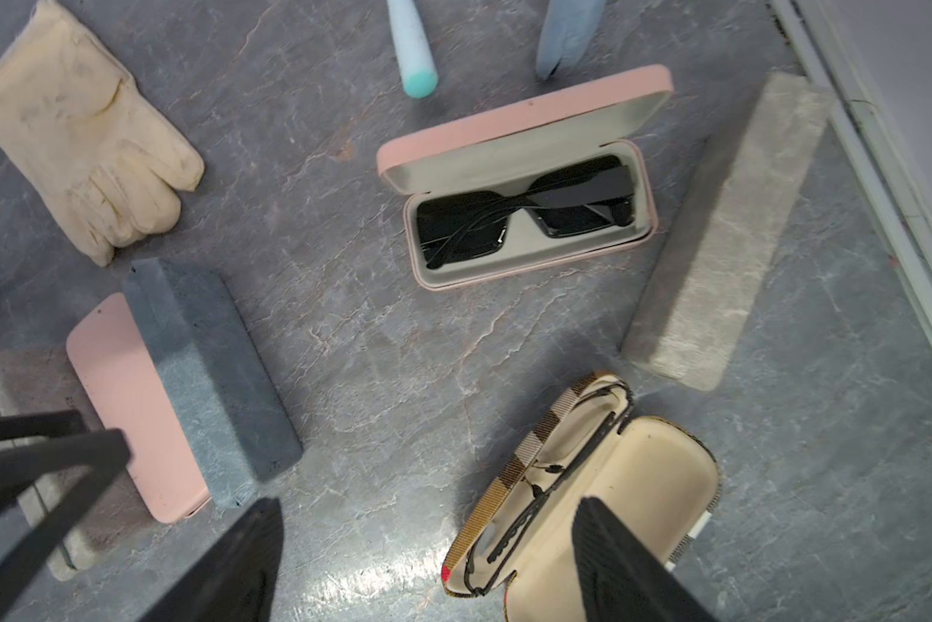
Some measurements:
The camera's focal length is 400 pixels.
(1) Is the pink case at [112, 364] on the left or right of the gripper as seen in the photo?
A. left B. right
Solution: A
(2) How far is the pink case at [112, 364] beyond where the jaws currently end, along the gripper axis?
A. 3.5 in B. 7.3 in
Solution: B
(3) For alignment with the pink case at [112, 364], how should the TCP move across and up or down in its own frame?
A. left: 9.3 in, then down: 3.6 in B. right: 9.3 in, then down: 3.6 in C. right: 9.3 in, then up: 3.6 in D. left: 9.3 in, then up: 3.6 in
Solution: A
